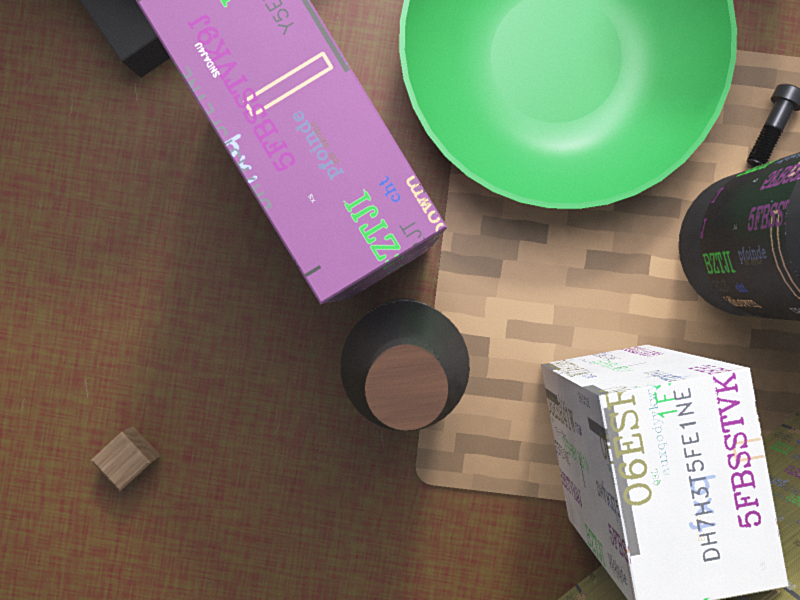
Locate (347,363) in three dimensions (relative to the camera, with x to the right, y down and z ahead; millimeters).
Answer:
(-24, 29, 412)

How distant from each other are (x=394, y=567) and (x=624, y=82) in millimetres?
328

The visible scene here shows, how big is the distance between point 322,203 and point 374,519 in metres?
0.276

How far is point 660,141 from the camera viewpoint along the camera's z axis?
536 millimetres

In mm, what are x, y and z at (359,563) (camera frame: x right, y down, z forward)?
(-25, 163, 565)

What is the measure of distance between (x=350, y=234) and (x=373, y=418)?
4.01 inches

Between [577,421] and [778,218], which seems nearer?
[778,218]

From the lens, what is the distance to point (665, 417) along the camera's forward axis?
39.6cm

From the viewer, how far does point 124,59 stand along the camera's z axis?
521 millimetres

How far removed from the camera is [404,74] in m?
0.516

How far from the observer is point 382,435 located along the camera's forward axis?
564mm

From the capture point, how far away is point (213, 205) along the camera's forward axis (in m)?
0.562

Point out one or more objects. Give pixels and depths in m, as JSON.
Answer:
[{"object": "bottle", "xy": [404, 370], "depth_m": 0.330}, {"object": "bolt", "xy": [775, 123], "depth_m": 0.544}]

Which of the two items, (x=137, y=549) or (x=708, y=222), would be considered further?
(x=137, y=549)

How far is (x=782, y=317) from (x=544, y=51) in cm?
20.9

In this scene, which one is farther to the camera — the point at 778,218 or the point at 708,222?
the point at 708,222

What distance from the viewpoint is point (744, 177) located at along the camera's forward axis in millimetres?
492

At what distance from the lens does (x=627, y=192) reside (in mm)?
517
